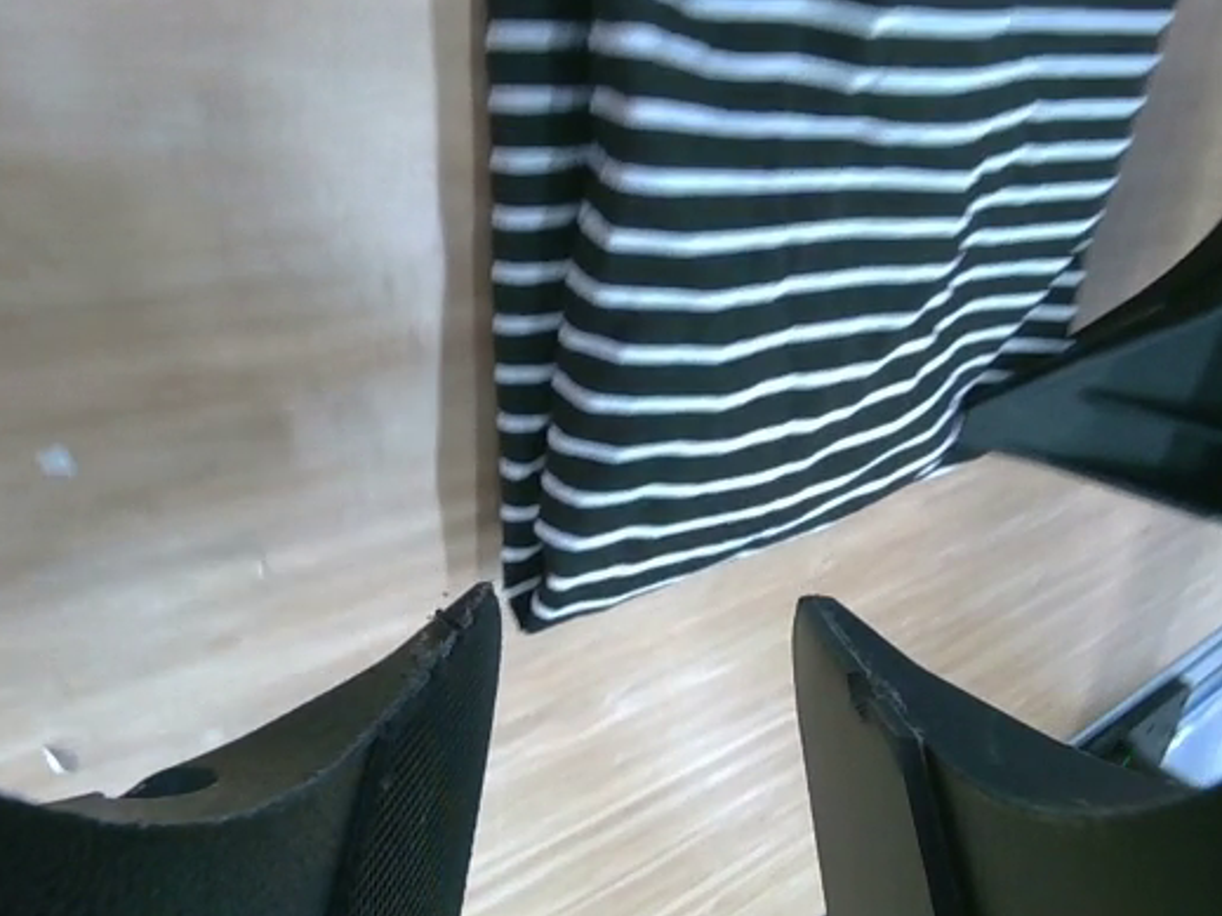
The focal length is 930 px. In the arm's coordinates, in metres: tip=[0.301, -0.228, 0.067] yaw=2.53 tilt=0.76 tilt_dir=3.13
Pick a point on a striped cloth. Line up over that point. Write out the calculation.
Striped cloth: at (808, 154)
Going straight down, the gripper lands at: (483, 481)
Offset right in the image ≈ 0.069 m
Offset up in the image ≈ 0.060 m
Image right, in the arm's axes = (cos(yaw), sin(yaw)) = (cos(2.53), sin(2.53)) = (-0.819, 0.574)
Image up, in the arm's axes = (-sin(yaw), cos(yaw)) = (-0.574, -0.819)
Move = offset right * image right + offset up * image up = 0.069 * (-0.819, 0.574) + 0.060 * (-0.574, -0.819) = (-0.091, -0.010) m
Goal = tip + move = (0.301, -0.228) + (-0.091, -0.010) = (0.210, -0.238) m
Length of the move = sqrt((-0.091)^2 + (-0.010)^2) = 0.092 m
Lined up before moving (within 0.02 m)? 0.092 >= 0.02, so no
